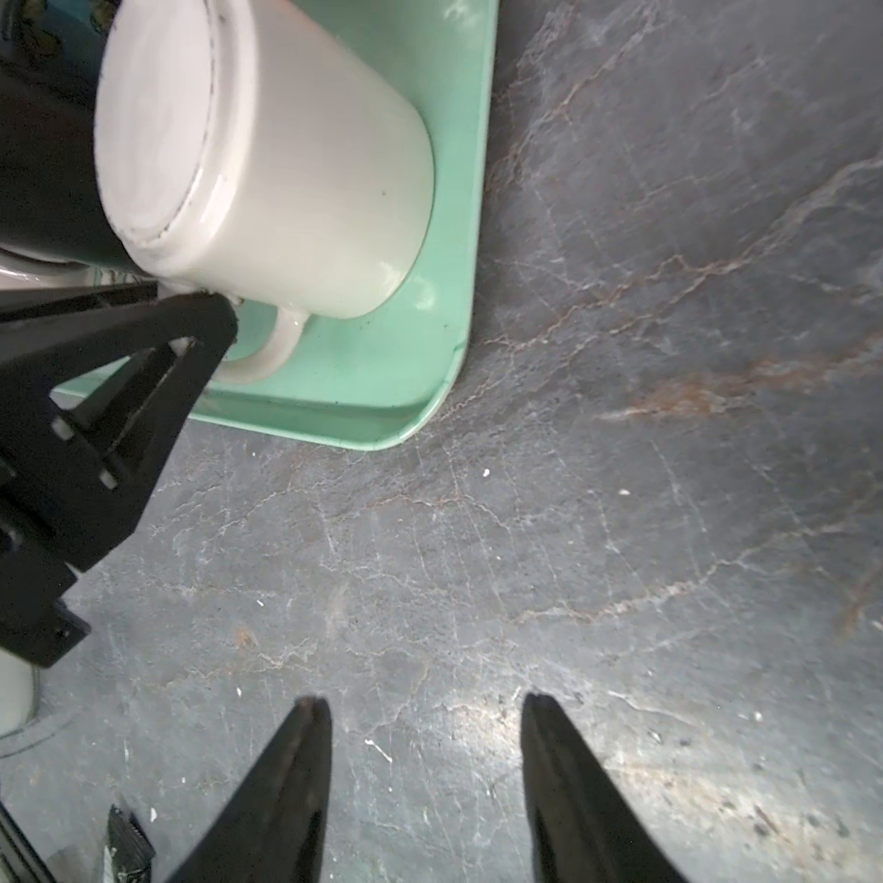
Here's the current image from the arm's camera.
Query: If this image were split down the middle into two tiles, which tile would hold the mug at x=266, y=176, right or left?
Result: left
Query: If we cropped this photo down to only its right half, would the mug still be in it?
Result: no
